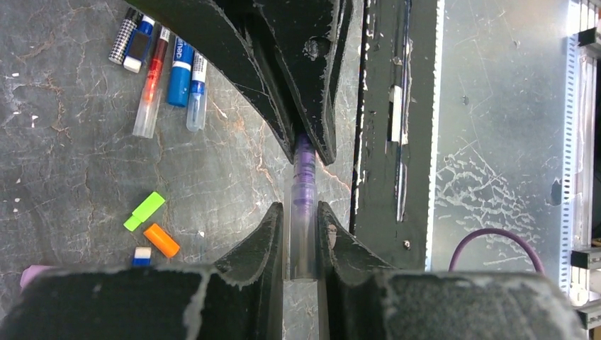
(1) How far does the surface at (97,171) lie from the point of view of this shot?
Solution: 9.4 inches
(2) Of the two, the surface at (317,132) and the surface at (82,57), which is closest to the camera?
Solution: the surface at (317,132)
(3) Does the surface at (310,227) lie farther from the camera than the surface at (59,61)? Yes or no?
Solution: no
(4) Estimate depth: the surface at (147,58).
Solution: 10.0 inches
